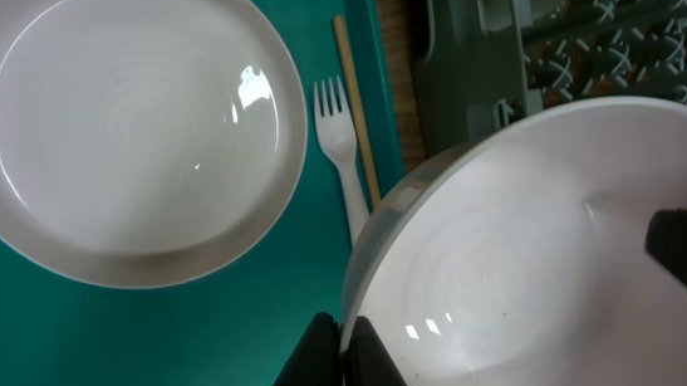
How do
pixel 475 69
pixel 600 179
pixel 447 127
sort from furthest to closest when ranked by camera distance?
pixel 447 127 → pixel 475 69 → pixel 600 179

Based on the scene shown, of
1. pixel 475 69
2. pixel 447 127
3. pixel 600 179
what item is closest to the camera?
pixel 600 179

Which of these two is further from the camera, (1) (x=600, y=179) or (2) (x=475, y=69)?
(2) (x=475, y=69)

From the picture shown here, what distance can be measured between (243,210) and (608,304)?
0.196m

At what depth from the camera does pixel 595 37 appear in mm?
298

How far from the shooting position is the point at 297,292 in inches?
11.00

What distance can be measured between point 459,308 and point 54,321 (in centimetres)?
24.2

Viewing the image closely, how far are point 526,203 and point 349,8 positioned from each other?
18.9 centimetres

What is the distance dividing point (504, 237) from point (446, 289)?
0.081 ft

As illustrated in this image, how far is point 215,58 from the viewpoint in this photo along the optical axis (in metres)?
0.242

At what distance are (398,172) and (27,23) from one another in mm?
229

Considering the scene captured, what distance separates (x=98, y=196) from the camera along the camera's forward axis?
235 millimetres

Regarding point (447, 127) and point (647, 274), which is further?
point (447, 127)

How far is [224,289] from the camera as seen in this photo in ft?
0.875

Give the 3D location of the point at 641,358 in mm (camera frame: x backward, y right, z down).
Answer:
(-125, 92, 51)

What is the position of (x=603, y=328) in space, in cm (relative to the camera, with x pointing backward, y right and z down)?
(-13.3, 8.5, 4.4)

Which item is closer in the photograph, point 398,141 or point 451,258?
point 451,258

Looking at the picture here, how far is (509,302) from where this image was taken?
0.437ft

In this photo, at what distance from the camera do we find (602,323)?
0.133m

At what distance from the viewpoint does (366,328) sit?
0.275 ft

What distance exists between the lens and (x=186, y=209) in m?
0.249

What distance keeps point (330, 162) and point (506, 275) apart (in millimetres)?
161

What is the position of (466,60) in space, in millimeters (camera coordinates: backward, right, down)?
(-227, 69, -74)
